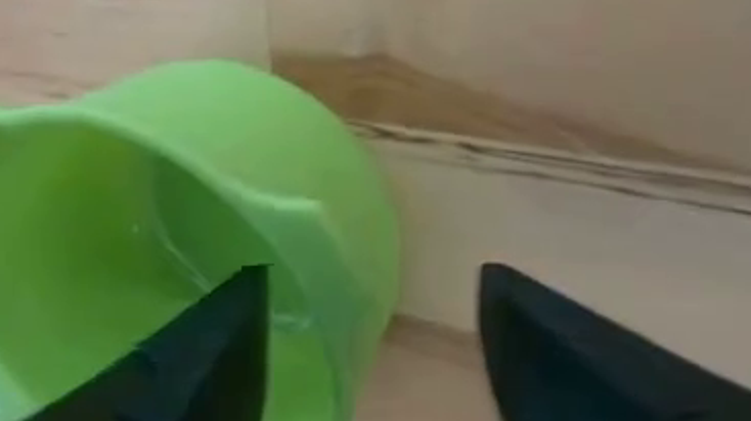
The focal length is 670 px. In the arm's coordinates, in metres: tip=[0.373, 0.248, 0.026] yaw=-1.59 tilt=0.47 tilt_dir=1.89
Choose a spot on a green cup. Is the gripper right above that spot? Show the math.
Green cup: at (164, 182)
Spot straight below the gripper: (386, 292)
Offset right in the picture ≈ -0.060 m
Offset up in the picture ≈ -0.003 m
Picture right, in the arm's axes = (cos(yaw), sin(yaw)) = (cos(-1.59), sin(-1.59)) = (-0.019, -1.000)
Picture up, in the arm's axes = (-sin(yaw), cos(yaw)) = (1.000, -0.019)
Move = offset right × picture right + offset up × picture up = -0.060 × (-0.019, -1.000) + (-0.003) × (1.000, -0.019) = (-0.002, 0.060) m
New position = tip + move = (0.373, 0.248) + (-0.002, 0.060) = (0.371, 0.308) m
Distance to move = √((-0.002)² + 0.060²) = 0.060 m
Lined up (within 0.02 m)? 0.060 ≥ 0.02, so no
